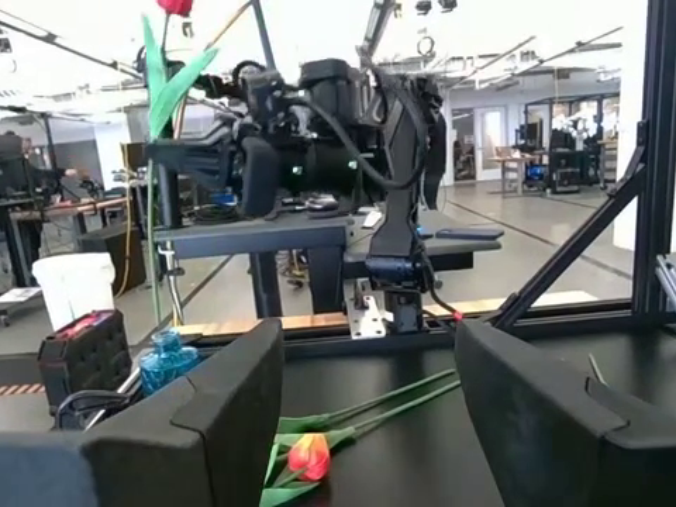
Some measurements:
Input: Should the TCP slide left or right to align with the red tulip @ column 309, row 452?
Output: left
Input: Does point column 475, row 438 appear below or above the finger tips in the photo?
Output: below
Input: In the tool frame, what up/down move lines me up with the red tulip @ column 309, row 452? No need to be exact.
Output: down: 0.24 metres
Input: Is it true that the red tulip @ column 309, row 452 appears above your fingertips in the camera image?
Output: no
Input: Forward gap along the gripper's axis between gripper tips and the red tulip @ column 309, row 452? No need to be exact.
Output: approx. 0.22 metres
